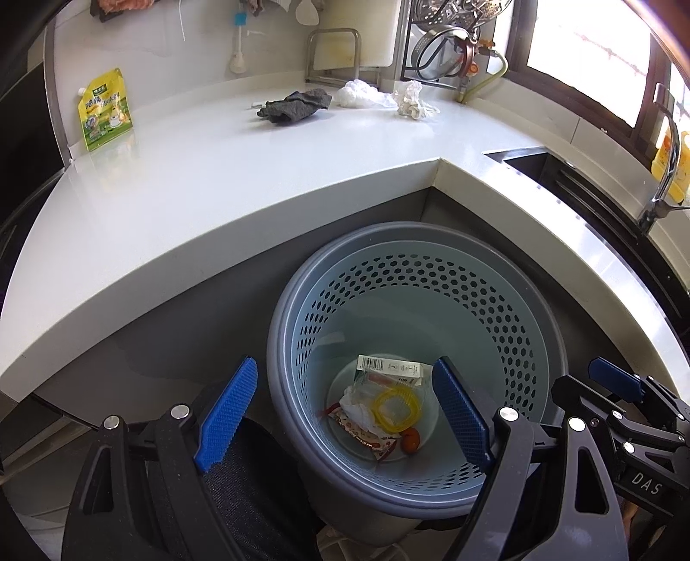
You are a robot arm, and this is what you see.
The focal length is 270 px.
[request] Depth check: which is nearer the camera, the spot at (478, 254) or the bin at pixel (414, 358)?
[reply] The spot at (478, 254).
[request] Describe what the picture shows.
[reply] Black gripper jaws with blue pads are held near a grey perforated bin with some rubbish at the bottom, in a kitchen with a white countertop, a dark sink and a window.
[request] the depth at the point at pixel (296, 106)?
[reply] 257 millimeters.
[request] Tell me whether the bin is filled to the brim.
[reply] No, it's mostly empty.
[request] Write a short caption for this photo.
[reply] A gripper reaches toward a round bin beneath a curved white kitchen counter.
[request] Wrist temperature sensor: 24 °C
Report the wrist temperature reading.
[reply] The wrist temperature sensor reads 24 °C.
